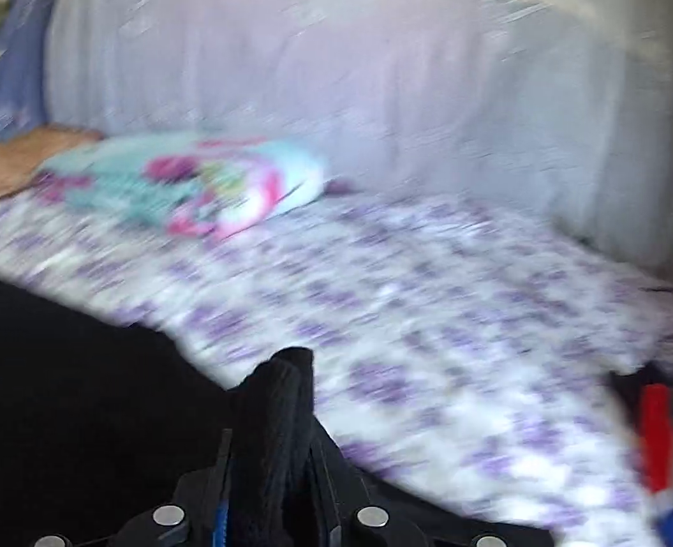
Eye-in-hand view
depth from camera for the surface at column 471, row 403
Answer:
Around 31.1 centimeters.
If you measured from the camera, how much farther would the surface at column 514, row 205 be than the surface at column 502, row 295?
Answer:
Around 13.6 centimeters.
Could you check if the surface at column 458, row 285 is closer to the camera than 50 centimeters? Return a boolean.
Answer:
False
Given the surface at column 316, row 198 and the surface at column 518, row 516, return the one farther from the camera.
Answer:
The surface at column 316, row 198.
